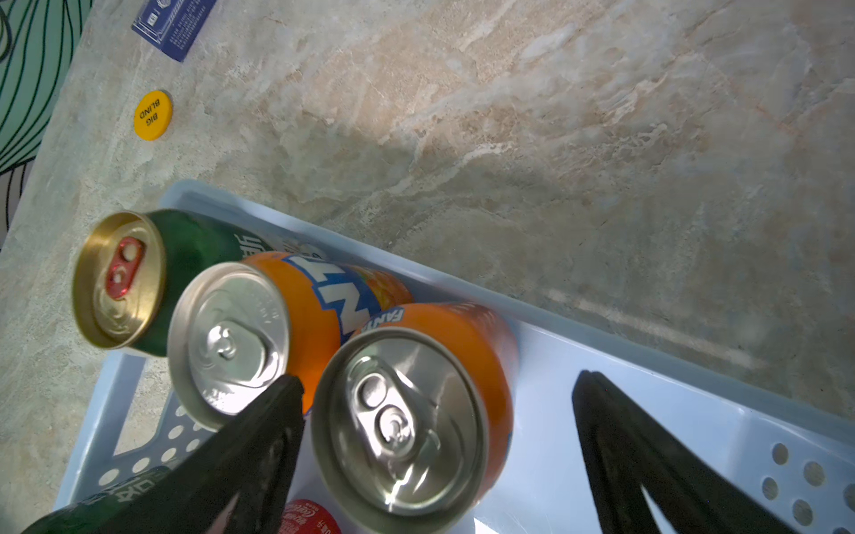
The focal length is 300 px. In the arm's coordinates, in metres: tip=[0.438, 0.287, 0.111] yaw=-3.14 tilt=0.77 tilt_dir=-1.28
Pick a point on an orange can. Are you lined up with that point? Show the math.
Orange can: pixel (414, 399)
Going straight down, the gripper lands at: (434, 435)
Offset right in the picture: about -0.002 m
Offset up in the picture: about 0.012 m
Picture right, in the arm's axes = (cos(yaw), sin(yaw)) = (cos(-3.14), sin(-3.14)) = (-1.000, -0.002)
Picture up, in the arm's axes = (-sin(yaw), cos(yaw)) = (0.002, -1.000)
Move = offset right * picture right + offset up * picture up = -0.002 * (-1.000, -0.002) + 0.012 * (0.002, -1.000) = (0.002, -0.012) m
Target = tip + move = (0.438, 0.287) + (0.002, -0.012) = (0.440, 0.275) m
Length of the move = sqrt(0.002^2 + (-0.012)^2) = 0.012 m
Lined up (within 0.02 m)? 0.012 < 0.02, so yes
